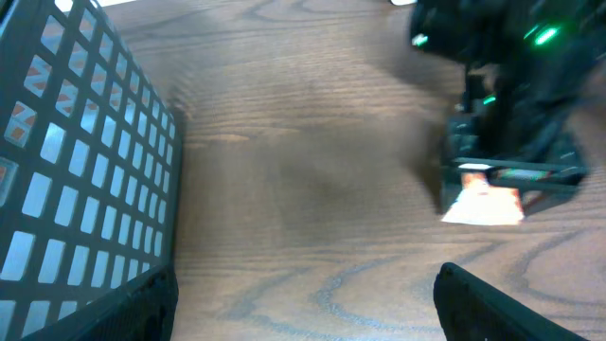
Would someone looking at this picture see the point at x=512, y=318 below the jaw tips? yes
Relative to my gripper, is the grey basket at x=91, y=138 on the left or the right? left
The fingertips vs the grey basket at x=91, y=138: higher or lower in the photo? lower
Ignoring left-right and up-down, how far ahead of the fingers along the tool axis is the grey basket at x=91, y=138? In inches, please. 6.0in
